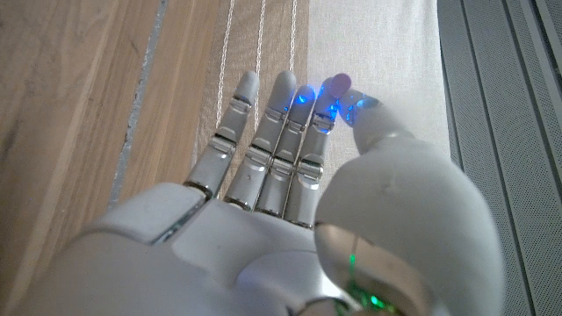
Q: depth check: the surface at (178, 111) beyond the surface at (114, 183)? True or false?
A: true
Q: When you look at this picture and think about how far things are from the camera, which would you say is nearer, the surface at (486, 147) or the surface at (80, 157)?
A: the surface at (80, 157)
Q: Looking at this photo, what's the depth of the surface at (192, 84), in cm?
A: roughly 53.4 cm
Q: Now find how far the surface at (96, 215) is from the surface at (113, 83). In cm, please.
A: roughly 14.9 cm
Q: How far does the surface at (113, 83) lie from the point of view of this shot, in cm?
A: roughly 24.6 cm
